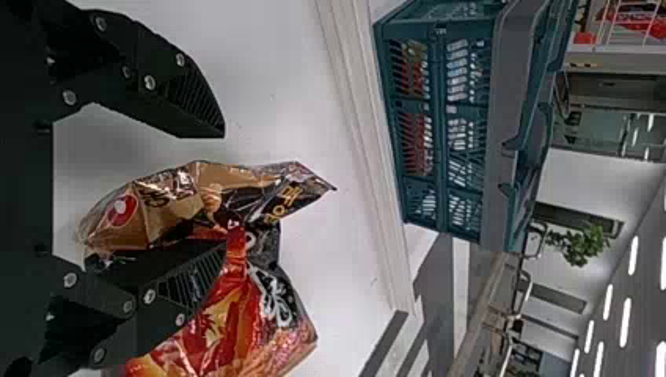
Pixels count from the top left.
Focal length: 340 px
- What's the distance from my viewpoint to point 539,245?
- Somewhere near 792.3 centimeters.
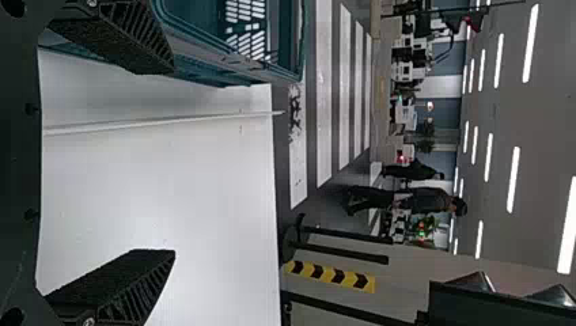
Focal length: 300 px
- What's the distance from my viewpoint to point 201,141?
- Somewhere near 50.4 centimeters.
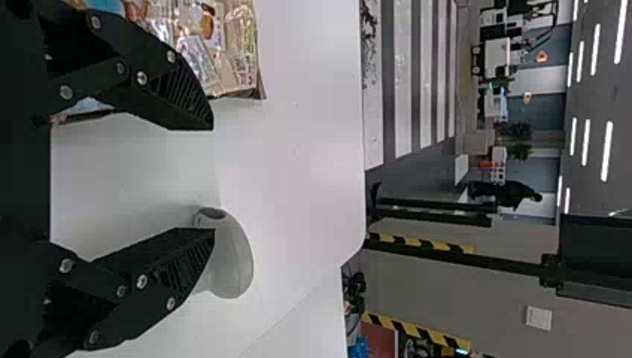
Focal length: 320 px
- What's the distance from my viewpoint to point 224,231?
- Somewhere near 25.0 centimeters.
